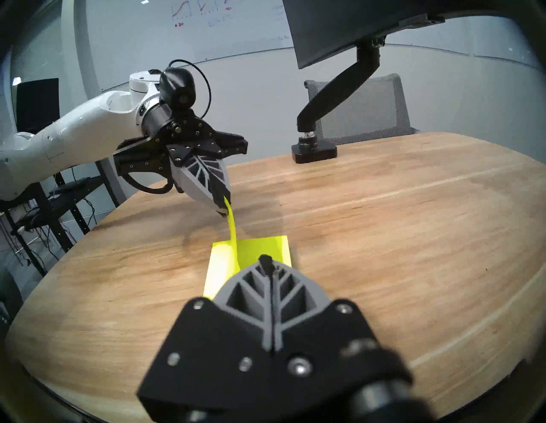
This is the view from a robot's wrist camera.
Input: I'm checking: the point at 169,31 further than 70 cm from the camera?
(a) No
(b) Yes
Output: (b)
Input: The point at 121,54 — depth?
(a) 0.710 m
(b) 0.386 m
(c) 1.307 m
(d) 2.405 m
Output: (c)
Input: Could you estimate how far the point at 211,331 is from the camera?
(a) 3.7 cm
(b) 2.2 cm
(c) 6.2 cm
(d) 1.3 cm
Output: (c)
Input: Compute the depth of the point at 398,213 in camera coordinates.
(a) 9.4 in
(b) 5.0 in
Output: (a)
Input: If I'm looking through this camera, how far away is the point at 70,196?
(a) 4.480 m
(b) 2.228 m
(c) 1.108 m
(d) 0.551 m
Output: (c)
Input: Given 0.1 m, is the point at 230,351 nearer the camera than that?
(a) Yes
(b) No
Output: (a)
